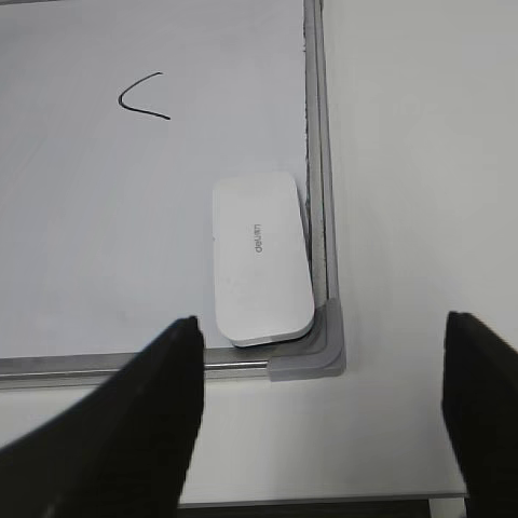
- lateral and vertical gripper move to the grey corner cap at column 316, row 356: Left by 0.000 m / down by 0.129 m
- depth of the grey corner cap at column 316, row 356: 0.328 m
